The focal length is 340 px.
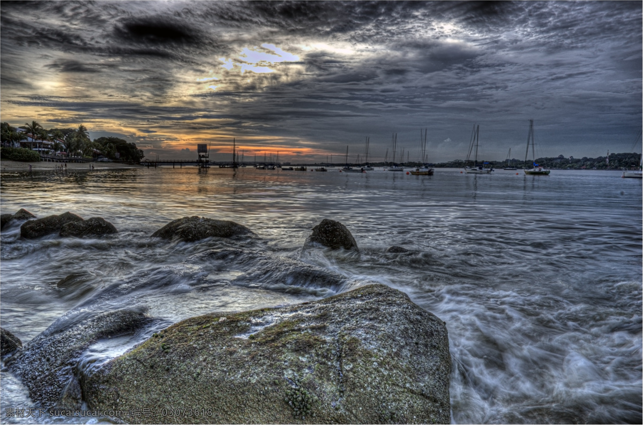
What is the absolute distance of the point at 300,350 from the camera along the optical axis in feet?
9.95

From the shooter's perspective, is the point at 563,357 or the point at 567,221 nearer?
the point at 563,357

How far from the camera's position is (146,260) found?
8.33 meters

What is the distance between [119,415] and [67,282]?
5147 millimetres

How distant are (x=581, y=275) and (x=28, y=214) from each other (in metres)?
17.9

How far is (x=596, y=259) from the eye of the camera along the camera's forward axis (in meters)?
9.27

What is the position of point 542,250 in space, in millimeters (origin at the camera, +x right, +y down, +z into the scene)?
(6660, 1138, 10141)

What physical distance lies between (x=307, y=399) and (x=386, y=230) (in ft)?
34.8

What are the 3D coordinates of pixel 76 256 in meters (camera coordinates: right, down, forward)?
(-6.27, 1.12, 8.62)

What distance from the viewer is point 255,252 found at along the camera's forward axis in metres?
8.34

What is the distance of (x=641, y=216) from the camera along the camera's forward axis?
18.7 meters

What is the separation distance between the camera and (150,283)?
6277 millimetres

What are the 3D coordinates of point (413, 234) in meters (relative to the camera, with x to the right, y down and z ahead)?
(3.36, 0.81, 12.25)

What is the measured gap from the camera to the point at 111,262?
8117 mm

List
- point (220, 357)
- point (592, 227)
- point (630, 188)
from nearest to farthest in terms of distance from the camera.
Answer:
point (220, 357) < point (592, 227) < point (630, 188)

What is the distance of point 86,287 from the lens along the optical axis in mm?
6523

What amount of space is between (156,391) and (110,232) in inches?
380

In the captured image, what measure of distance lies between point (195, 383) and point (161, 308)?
255 centimetres

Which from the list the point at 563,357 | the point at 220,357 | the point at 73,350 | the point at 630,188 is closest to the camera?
the point at 220,357

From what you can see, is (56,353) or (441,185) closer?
(56,353)

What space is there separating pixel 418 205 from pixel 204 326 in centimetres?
2131

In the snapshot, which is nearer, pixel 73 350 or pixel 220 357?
pixel 220 357

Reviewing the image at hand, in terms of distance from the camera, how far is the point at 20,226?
38.5 ft
